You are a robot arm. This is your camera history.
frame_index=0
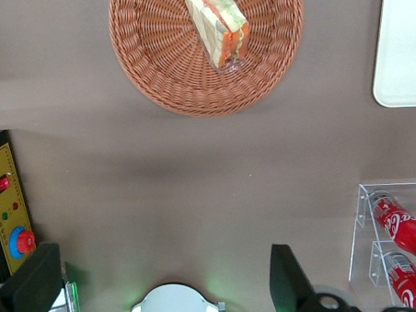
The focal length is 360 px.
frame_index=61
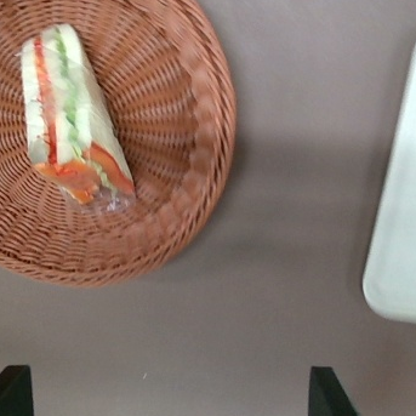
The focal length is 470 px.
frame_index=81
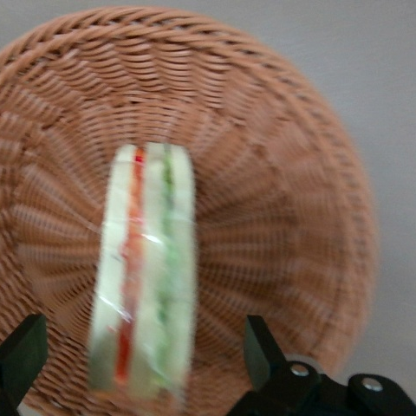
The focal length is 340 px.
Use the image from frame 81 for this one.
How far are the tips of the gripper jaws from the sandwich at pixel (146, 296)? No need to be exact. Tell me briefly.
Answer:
Close to 12 mm.
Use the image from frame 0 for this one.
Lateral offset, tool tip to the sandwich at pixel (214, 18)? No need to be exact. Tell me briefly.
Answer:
Just about 40 mm right.
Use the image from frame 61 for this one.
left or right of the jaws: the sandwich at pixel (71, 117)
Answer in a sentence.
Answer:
I'm going with left.
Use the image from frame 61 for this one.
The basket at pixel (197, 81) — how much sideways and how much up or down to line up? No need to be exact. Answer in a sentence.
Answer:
3 mm right and 129 mm up should do it.
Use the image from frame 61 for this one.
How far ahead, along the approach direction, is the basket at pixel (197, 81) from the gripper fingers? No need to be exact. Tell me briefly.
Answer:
Looks like 250 mm.
